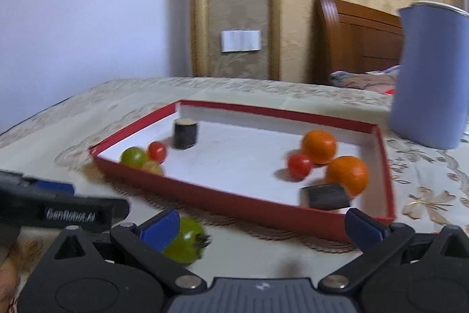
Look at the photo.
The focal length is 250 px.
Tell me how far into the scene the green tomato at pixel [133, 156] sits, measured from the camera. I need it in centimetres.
24.7
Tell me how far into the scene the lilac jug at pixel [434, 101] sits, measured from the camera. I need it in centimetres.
31.6
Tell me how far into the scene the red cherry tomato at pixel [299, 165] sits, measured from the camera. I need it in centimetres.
25.1
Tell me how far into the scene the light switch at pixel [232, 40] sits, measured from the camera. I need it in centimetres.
97.6
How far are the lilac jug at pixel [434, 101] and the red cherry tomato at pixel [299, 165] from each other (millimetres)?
253
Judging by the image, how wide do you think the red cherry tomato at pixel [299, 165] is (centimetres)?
2.6
